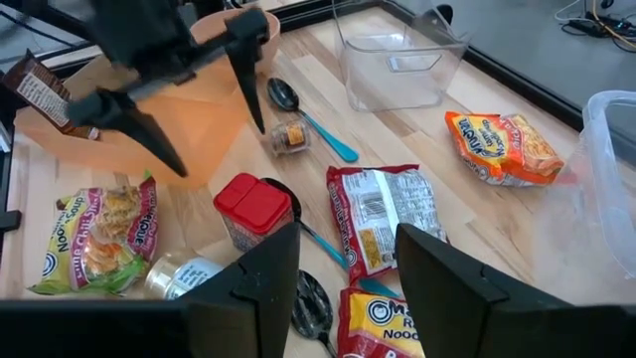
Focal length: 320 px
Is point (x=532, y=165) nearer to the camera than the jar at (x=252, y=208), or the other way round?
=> The jar at (x=252, y=208) is in front.
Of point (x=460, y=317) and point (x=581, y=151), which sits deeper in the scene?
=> Point (x=581, y=151), it's more distant.
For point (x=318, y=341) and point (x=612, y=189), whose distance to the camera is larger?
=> Point (x=318, y=341), it's more distant.
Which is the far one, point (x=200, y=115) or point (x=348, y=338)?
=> Point (x=200, y=115) is deeper.
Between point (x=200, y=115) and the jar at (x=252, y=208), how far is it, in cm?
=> It's about 27.7 centimetres.
